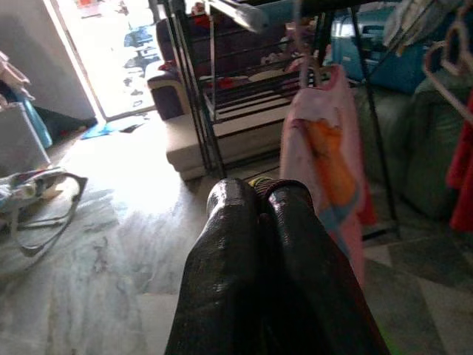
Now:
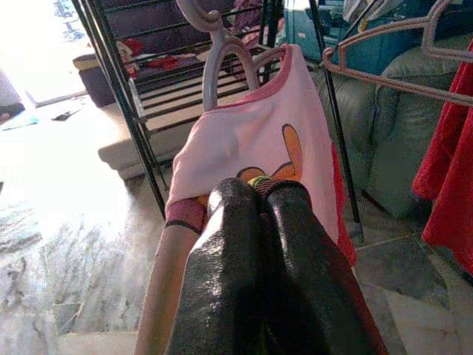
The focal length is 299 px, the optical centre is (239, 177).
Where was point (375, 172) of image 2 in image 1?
[411, 176]
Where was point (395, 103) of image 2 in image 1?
[428, 113]
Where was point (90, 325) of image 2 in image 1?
[161, 289]
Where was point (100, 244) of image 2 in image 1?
[166, 230]
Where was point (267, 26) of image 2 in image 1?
[317, 50]
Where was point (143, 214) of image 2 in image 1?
[202, 208]
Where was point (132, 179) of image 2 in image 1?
[191, 180]
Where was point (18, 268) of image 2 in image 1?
[101, 244]
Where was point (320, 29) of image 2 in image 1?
[363, 54]
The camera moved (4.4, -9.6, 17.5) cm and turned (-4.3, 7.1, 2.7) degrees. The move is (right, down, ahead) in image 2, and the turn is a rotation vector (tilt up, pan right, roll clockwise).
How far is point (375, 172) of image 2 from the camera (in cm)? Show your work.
Same point in image 1: (411, 176)
Lens distortion: small
Without the rotation = (411, 176) rotated by (4.3, -7.1, -2.7) degrees = (365, 147)
Parallax in y = 147 - 172 = -25 px
Pixels from centre = 147 - 177 = -30 px
Depth = (focal length * move down - pixels from centre * move ahead) / parallax = (299 * (-9.6) - (-30) * 17.5) / (-25) = (-2870.4 - (-525)) / (-25) = -2345.4 / (-25) = 93.8 cm
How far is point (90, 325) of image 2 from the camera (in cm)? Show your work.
Same point in image 1: (161, 289)
Lens distortion: small
Without the rotation = (161, 289) rotated by (4.3, -7.1, -2.7) degrees = (128, 272)
Parallax in y = 272 - 325 = -53 px
Pixels from centre = 272 - 177 = 95 px
Depth = (focal length * move down - pixels from centre * move ahead) / parallax = (299 * (-9.6) - 95 * 17.5) / (-53) = (-2870.4 - 1662.5) / (-53) = -4532.9 / (-53) = 85.5 cm
